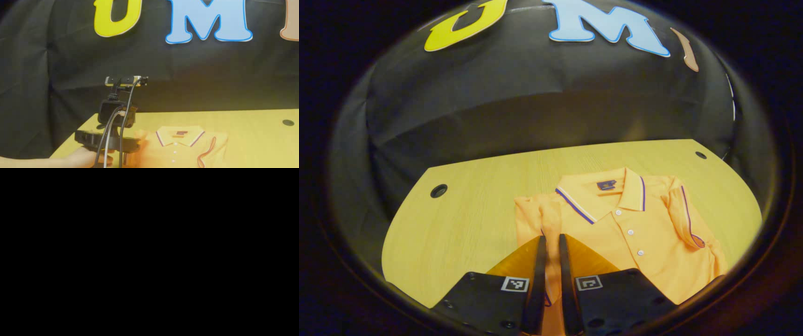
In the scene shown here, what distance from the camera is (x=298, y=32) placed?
0.449 m

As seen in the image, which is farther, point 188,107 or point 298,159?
point 188,107

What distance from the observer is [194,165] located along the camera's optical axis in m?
0.378

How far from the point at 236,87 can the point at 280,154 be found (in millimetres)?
385

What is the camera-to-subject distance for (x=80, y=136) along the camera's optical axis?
301mm

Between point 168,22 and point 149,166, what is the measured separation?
60.7 centimetres

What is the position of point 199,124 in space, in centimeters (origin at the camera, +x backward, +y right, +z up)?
(-60.6, 19.6, -18.4)

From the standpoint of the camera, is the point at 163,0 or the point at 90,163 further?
the point at 163,0

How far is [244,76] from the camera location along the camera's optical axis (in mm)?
606

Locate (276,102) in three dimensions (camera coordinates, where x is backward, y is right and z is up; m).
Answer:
(-0.585, 0.586, -0.077)

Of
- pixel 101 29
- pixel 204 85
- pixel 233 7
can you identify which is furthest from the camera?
pixel 101 29

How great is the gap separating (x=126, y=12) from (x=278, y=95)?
2.746 feet

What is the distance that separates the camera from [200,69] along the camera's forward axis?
0.657 metres

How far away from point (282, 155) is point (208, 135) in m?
0.270

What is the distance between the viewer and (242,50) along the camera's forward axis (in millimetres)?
576

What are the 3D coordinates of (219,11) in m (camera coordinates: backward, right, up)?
(-0.560, 0.241, 0.348)

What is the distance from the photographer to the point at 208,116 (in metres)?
0.657

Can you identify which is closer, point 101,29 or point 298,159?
point 298,159

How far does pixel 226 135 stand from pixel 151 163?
0.269 metres

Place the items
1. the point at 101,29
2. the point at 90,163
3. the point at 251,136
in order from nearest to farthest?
1. the point at 90,163
2. the point at 251,136
3. the point at 101,29

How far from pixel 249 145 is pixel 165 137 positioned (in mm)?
292

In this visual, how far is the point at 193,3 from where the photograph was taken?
588mm

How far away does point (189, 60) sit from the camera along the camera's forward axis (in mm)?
661
